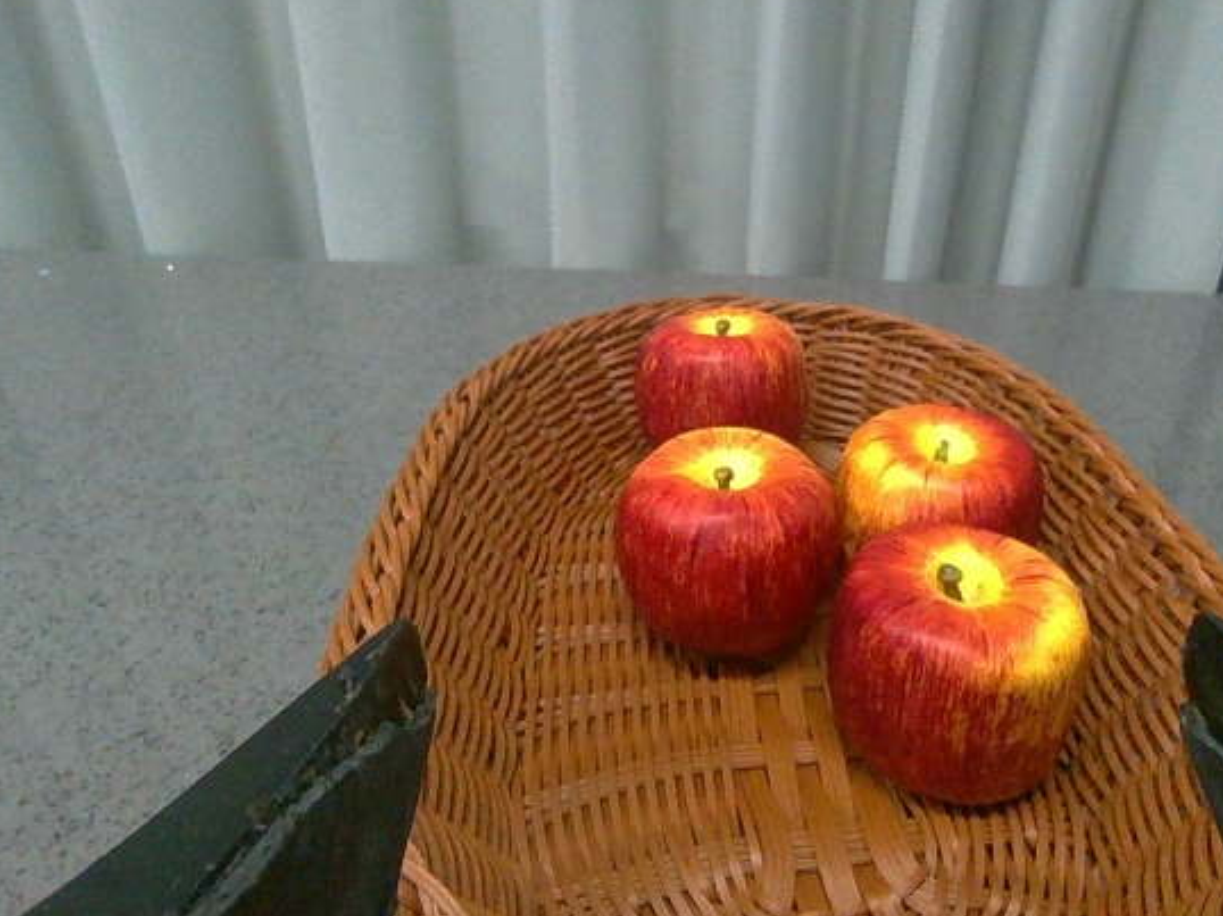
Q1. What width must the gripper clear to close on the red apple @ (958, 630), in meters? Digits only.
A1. 0.063

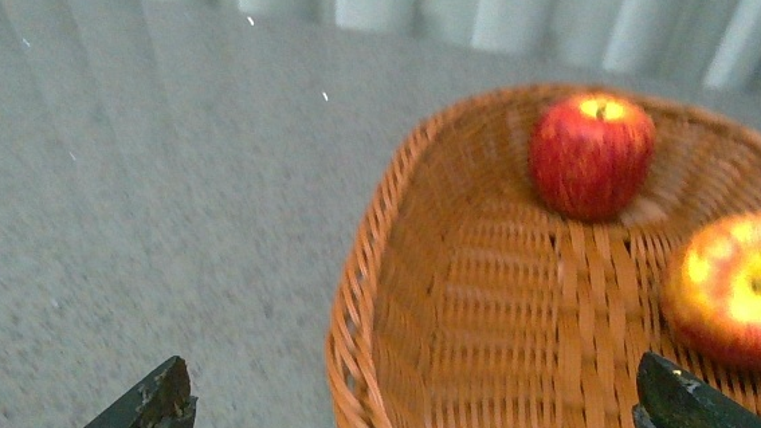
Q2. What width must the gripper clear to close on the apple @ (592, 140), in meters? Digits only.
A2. 0.070

